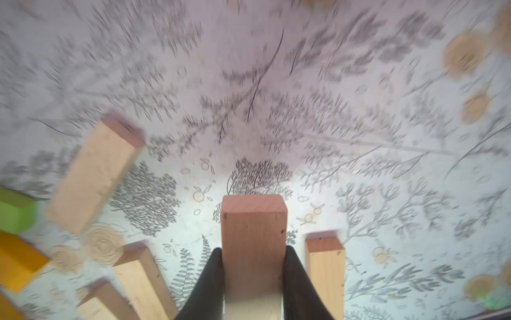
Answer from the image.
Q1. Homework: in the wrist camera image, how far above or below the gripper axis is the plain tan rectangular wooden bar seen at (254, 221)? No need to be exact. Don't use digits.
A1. up by three centimetres

